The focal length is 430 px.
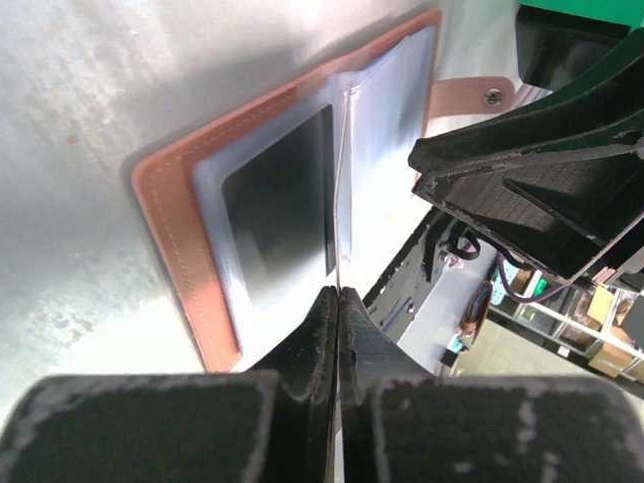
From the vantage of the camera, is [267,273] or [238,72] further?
[267,273]

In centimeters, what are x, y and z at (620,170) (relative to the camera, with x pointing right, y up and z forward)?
(12.2, 2.9, 17.0)

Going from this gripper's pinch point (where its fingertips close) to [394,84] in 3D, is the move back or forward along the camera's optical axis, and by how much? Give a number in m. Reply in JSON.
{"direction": "forward", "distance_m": 0.031}

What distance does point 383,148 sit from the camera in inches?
7.77

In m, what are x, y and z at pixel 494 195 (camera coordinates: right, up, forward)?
(0.074, 0.020, 0.181)

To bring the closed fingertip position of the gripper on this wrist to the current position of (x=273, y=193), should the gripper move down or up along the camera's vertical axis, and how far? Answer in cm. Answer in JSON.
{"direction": "up", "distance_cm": 3.4}

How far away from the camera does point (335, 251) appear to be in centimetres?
20.3

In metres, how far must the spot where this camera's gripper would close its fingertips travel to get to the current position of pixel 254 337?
0.05

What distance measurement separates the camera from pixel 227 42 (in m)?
0.11

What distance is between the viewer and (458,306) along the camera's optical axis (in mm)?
675

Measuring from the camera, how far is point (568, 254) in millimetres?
188

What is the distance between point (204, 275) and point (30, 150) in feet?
0.20

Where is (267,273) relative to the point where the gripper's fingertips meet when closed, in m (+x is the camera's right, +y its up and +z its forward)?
(-0.026, 0.007, 0.013)

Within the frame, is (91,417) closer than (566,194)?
Yes

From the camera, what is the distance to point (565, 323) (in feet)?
13.17

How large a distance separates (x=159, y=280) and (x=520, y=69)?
36.1 cm

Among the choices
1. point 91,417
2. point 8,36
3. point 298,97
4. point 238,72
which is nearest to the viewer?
point 91,417

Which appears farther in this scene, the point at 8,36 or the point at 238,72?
the point at 238,72

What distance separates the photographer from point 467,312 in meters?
0.80

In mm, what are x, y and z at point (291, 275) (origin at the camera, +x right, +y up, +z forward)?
(-12, -14, 178)

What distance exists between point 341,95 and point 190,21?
0.209 feet

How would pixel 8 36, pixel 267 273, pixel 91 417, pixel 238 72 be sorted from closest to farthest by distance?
pixel 91 417 → pixel 8 36 → pixel 238 72 → pixel 267 273

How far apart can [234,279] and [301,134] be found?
5.3 centimetres

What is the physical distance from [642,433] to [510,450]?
0.033 ft

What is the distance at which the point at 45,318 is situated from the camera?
4.10 inches

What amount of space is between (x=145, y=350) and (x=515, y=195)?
154 mm

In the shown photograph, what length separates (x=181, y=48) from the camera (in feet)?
0.34
